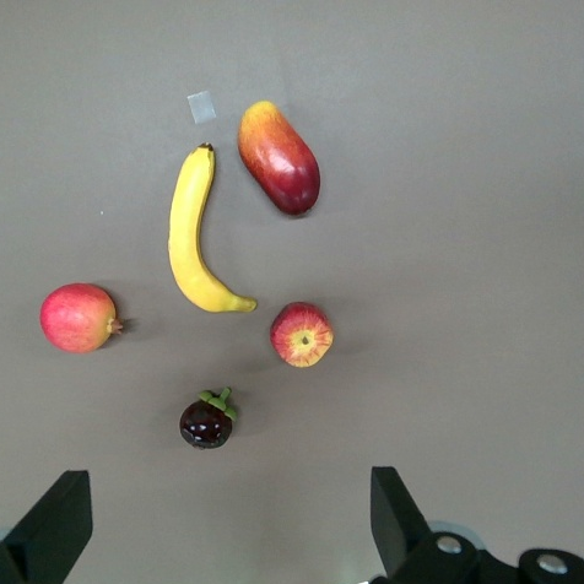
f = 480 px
Query: Sighting down the gripper, is the banana at pixel 201,287 within 3.7 centimetres of that line?
Result: No
Query: From the tips of the fingers, how far is it to the pomegranate at pixel 79,319, in cm? Digits only.
Result: 38.4
Query: What is the current distance between the fingertips and the apple at pixel 302,334, in cm? Digits only.
Result: 34.9
Query: Is the tool tip left of the oblong red-yellow fruit at pixel 275,153?
Result: Yes
